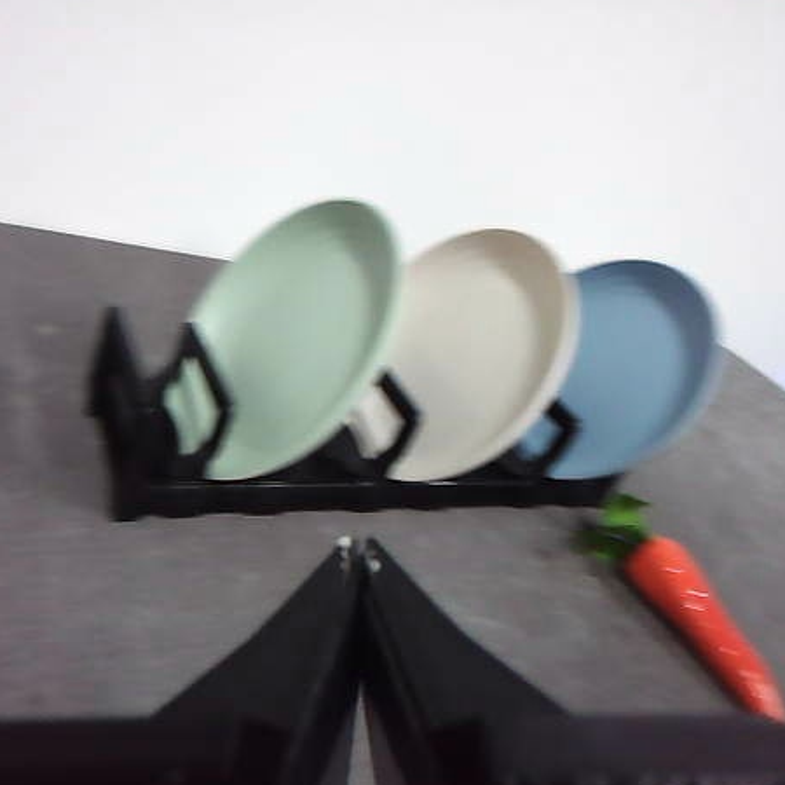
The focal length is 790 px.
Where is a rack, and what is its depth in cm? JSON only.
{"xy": [157, 478], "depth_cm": 47.3}
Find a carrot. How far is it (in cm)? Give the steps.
Location: (662, 569)
Opposite edges: (678, 629), (716, 593)
Apparent span = √((716 − 678)² + (629 − 593)²) = 52 px
Physical span ≈ 3.6 cm
Depth = focal length × physical span / apparent span = 790 × 3.6 / 52 = 54.7 cm
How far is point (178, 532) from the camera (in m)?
0.47
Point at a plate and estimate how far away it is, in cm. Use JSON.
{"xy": [642, 379], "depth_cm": 63.6}
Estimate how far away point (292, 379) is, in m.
0.51
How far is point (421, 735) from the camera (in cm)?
7.7
